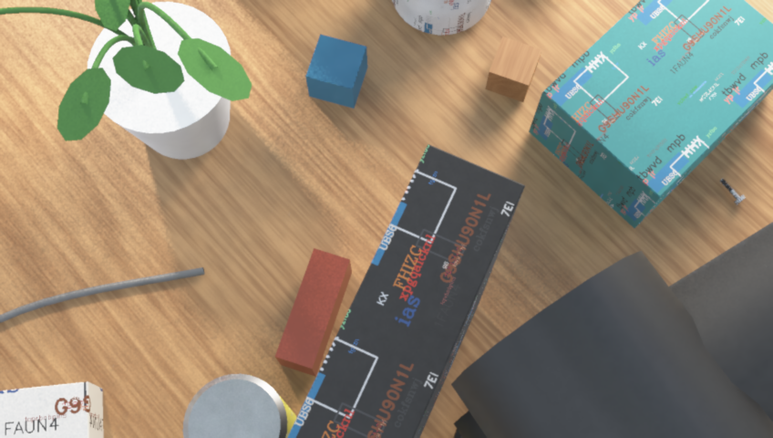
Q1. depth from camera for the cube @ (336, 71)
[centimeters]
A1. Relative to the camera, the cube @ (336, 71) sits at a depth of 78.9 centimeters.

Q2. The box @ (656, 98) or the surface at (606, 349), farther from camera?
A2. Of the box @ (656, 98) and the surface at (606, 349), the one sitting further away is the box @ (656, 98).

Q3. How far is the block @ (314, 312) from me, looking through this camera (centimeters)?
A3. From the lens, the block @ (314, 312) is about 73.1 centimeters away.

Q4. Camera-to-surface at (241, 105) range (centimeters)?
A4. The surface at (241, 105) sits 82.3 centimeters from the camera.

Q5. Farther one, the surface at (557, 386) or the surface at (530, 8)?
A5. Between the surface at (557, 386) and the surface at (530, 8), the greater distance from the camera belongs to the surface at (530, 8).

Q6. distance camera the surface at (165, 35)
[centimeters]
A6. Along the camera's viewing axis, the surface at (165, 35) is 73.7 centimeters out.

Q7. At what distance from the camera does the surface at (653, 30) appear (centimeters)?
A7. Relative to the camera, the surface at (653, 30) sits at a depth of 75.4 centimeters.

Q8. Estimate the distance that separates the cube @ (336, 71) and the block @ (314, 312). [centimeters]
A8. Going straight from the cube @ (336, 71) to the block @ (314, 312) covers 19.4 centimeters.

